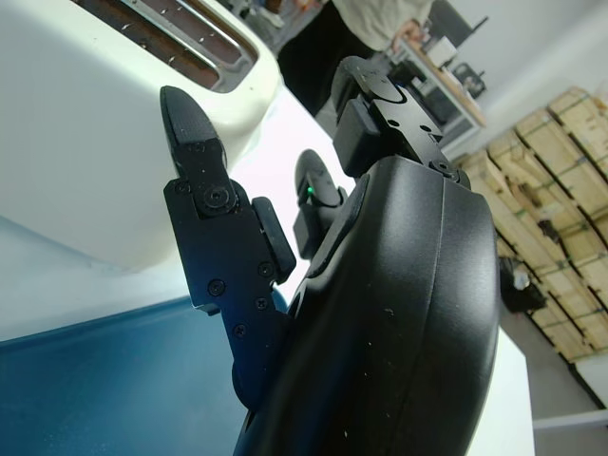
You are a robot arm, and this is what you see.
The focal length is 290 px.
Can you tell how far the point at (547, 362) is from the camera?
Approximately 8 ft.
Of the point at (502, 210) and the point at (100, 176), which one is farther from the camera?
The point at (502, 210).
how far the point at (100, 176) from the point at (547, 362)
Approximately 11 ft.
